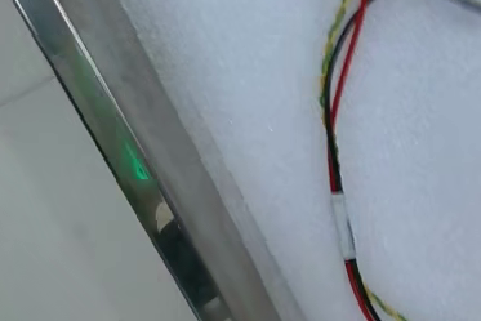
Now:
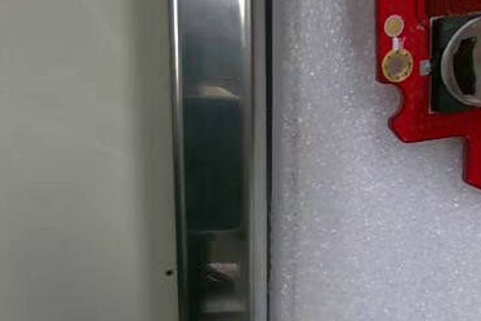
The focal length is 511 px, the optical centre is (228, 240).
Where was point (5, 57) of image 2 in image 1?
out of view
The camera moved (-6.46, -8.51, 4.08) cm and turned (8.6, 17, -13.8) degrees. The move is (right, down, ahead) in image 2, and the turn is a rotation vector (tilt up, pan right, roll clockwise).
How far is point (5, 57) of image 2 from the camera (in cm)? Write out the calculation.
Match in image 1: out of view, so can't triangulate
Depth ≈ 10.1 cm
